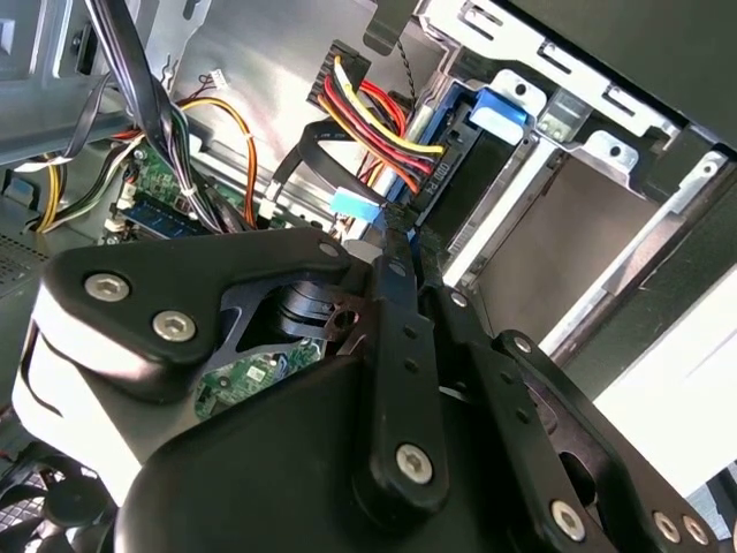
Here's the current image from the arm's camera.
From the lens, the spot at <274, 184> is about 25.3 cm away.
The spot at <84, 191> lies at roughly 32.3 cm from the camera.
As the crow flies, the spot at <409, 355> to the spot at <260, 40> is 26.3 cm.
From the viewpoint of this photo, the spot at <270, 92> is 29.4 cm away.
